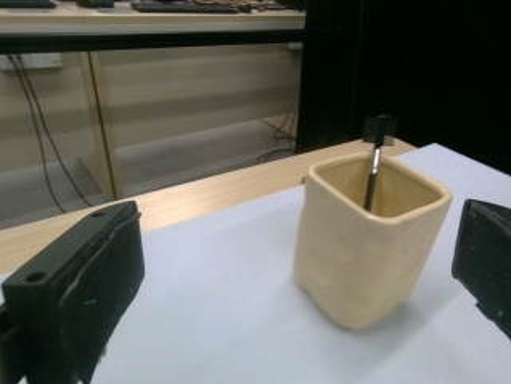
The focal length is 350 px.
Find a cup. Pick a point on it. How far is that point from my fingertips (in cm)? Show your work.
Where the fingertips would meet: pixel (292, 216), depth ≈ 11.4 cm
Cup: pixel (362, 249), depth ≈ 22.0 cm
Forward = object depth − fingertip depth = 22.0 − 11.4 = 10.6 cm
Right of the fingertips ≈ 5.3 cm
Down from the fingertips ≈ 2.8 cm
Distance = √(forward² + right² + down²) = √(10.6² + 5.3² + 2.8²) = 12.2 cm
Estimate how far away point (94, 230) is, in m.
0.076
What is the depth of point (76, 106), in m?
1.250
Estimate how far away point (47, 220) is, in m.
0.383
